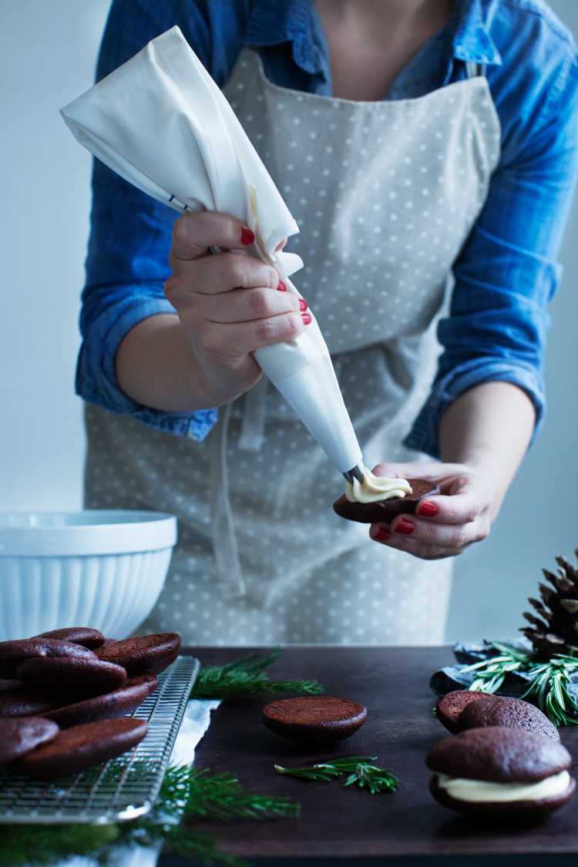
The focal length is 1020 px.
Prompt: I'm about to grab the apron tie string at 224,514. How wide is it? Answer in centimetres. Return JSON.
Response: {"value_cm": 2.1}

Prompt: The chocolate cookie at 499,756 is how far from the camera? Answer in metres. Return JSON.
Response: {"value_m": 0.573}

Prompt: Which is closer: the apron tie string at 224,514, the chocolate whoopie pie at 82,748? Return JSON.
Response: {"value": "chocolate whoopie pie"}

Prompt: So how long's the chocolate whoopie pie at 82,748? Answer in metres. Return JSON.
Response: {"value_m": 0.078}

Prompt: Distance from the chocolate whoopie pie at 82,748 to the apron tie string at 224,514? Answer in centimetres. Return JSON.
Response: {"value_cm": 55.0}

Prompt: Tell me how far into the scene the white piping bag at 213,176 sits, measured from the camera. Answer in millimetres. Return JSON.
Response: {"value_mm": 691}

